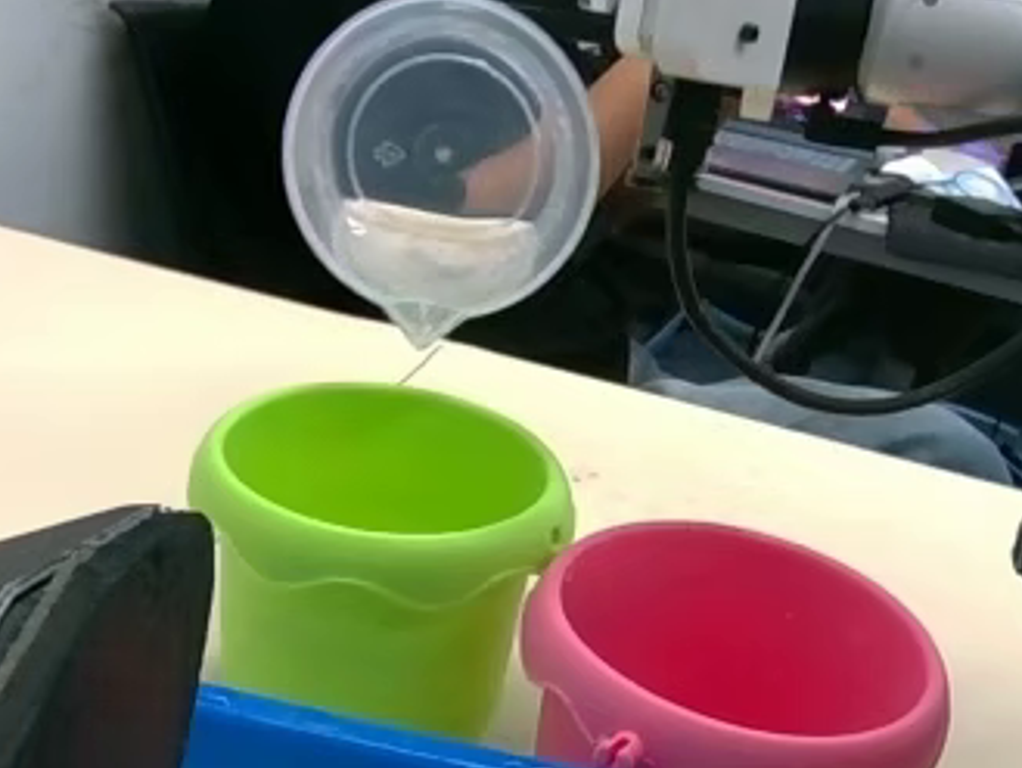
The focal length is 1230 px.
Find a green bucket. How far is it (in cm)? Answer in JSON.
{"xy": [451, 495], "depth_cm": 39.8}
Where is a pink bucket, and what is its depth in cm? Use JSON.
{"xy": [728, 666], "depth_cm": 36.6}
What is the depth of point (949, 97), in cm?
33.5
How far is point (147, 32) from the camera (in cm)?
92.4
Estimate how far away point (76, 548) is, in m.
0.079
